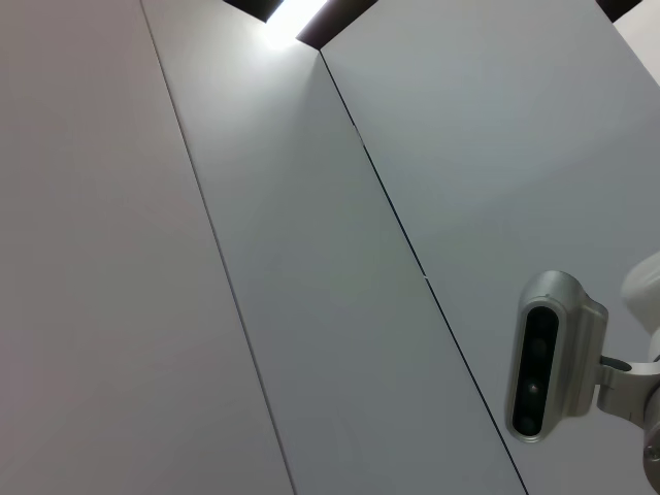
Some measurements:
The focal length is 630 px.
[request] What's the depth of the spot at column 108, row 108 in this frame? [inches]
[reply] Estimated at 24.8 inches.
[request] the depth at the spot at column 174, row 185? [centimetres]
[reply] Depth: 64.6 centimetres.
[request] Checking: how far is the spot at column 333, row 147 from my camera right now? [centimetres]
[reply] About 98.5 centimetres.
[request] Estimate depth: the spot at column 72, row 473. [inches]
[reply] It's 16.5 inches away.
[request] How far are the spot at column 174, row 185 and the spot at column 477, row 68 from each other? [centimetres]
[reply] 53.7 centimetres or so.
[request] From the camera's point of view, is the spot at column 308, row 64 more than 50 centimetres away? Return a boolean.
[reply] True
